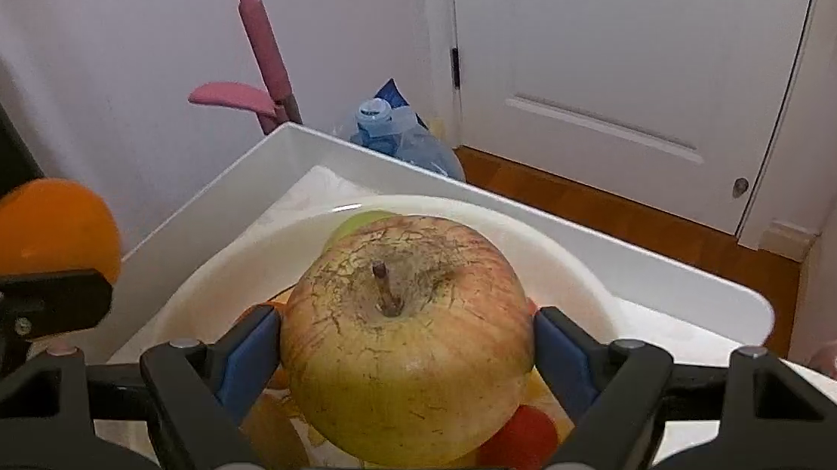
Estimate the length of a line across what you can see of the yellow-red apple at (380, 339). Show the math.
Actual size ≈ 5.9 cm
Edge pixels: (280, 332), (533, 352)
Size in pixels = √((533 - 280)² + (352 - 332)²) = 254 px
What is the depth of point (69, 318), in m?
0.134
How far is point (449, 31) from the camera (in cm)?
129.9
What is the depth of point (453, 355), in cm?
11.4
